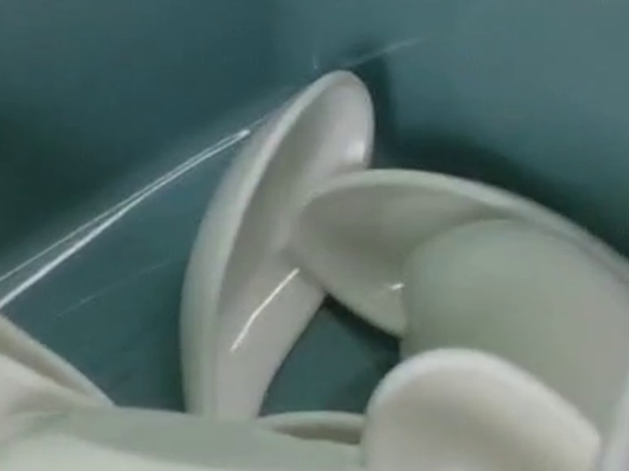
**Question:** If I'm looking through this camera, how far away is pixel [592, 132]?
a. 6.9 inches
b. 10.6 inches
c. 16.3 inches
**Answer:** b. 10.6 inches

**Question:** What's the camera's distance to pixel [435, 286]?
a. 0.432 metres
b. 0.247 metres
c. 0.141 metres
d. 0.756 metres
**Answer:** b. 0.247 metres

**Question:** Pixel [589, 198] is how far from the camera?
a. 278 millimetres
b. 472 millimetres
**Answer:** a. 278 millimetres

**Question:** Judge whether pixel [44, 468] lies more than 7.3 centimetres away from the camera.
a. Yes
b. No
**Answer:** a. Yes

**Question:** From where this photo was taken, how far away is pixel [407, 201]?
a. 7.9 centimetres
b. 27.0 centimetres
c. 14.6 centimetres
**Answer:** b. 27.0 centimetres

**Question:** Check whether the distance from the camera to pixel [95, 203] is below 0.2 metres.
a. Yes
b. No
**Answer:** b. No

